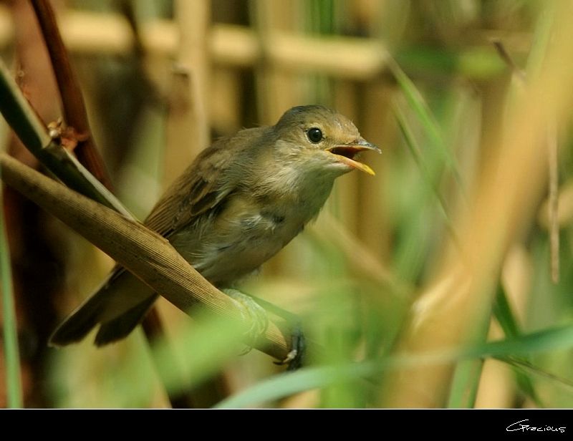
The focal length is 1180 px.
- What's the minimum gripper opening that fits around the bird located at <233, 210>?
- ~3.8 centimetres
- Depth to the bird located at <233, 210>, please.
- ~36.8 centimetres
